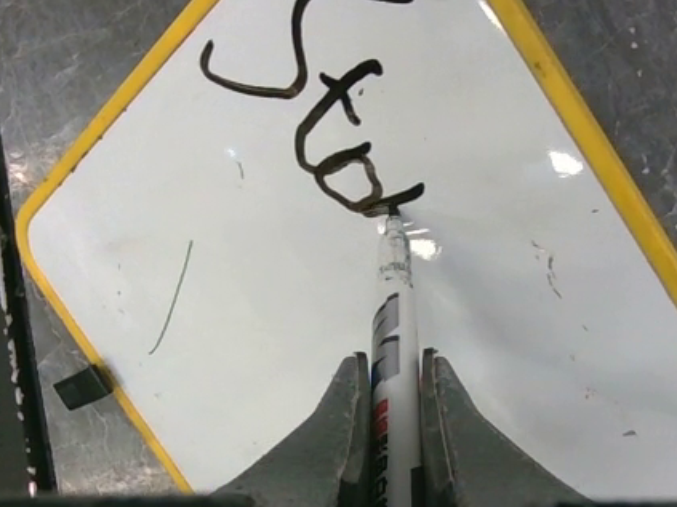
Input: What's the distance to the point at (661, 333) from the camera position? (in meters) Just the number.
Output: 0.16
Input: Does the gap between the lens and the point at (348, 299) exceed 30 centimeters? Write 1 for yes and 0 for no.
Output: 0
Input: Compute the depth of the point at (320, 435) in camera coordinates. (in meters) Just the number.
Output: 0.10
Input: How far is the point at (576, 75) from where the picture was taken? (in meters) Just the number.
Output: 0.32
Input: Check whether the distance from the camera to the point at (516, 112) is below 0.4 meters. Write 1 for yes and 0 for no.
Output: 1
